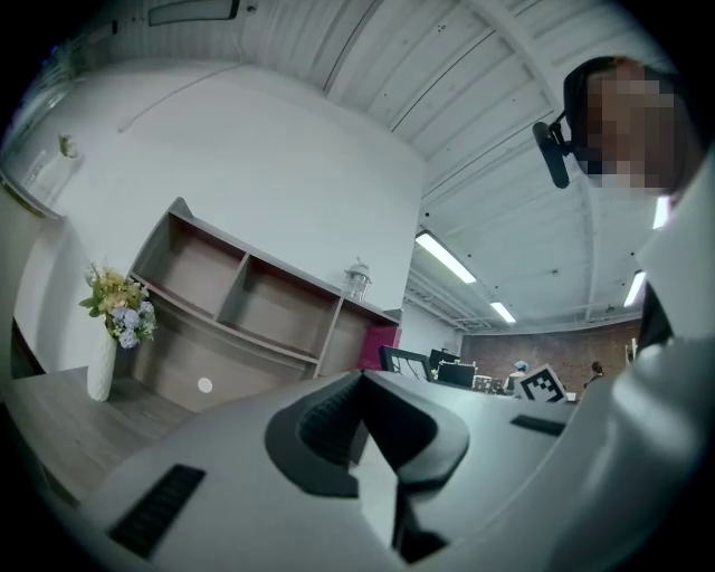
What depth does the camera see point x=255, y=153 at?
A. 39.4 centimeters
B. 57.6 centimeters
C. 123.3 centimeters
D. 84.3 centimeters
B
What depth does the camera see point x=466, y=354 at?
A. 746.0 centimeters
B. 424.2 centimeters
B
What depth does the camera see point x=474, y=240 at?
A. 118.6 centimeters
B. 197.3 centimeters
B
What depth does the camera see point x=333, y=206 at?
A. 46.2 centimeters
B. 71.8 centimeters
B
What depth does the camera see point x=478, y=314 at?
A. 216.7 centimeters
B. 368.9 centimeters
B
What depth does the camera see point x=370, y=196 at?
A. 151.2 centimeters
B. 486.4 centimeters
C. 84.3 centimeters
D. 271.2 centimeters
C
